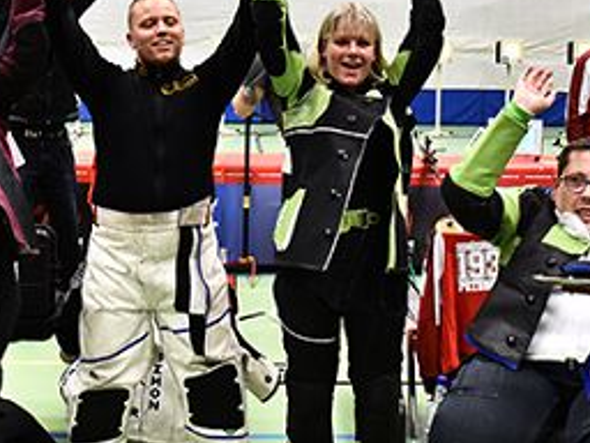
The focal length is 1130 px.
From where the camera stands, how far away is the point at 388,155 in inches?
119

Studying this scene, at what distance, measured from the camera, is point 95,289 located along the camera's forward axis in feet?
10.2

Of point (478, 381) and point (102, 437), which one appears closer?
point (478, 381)

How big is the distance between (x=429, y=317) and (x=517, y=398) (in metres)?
0.98

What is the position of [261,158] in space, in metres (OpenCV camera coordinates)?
(-0.21, -0.40, 7.12)

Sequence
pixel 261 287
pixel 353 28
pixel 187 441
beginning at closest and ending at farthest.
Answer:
1. pixel 353 28
2. pixel 187 441
3. pixel 261 287

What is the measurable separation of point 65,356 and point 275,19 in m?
1.77

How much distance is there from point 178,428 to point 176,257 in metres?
0.82

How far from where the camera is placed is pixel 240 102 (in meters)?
4.08

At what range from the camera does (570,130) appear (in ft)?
16.3

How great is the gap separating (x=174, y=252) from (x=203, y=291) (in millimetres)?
136

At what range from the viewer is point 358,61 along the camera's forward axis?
305 centimetres

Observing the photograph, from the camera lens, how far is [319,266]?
293 cm

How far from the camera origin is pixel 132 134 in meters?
3.04

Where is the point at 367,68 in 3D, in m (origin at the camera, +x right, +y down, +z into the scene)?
(0.20, -0.42, 3.08)

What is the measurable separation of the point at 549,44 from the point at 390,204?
12124mm

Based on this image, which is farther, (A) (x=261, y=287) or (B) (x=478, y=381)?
(A) (x=261, y=287)

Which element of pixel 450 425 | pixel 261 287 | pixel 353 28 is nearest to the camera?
pixel 450 425

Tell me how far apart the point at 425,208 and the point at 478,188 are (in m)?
3.56

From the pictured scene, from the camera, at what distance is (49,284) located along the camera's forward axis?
4.06 meters

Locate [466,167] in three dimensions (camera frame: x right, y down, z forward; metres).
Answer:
(0.40, -0.13, 2.68)

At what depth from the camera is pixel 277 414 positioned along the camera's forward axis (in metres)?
4.33

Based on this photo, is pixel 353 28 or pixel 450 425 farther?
pixel 353 28
